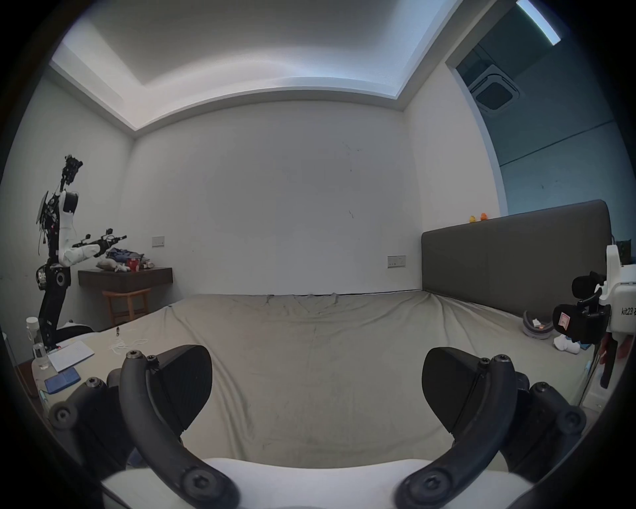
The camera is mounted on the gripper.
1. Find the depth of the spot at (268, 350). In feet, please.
1.9 ft.
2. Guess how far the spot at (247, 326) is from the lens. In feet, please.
2.6 ft.
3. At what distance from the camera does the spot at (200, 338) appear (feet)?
2.0 ft.
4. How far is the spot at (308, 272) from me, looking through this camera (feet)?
4.8 ft.
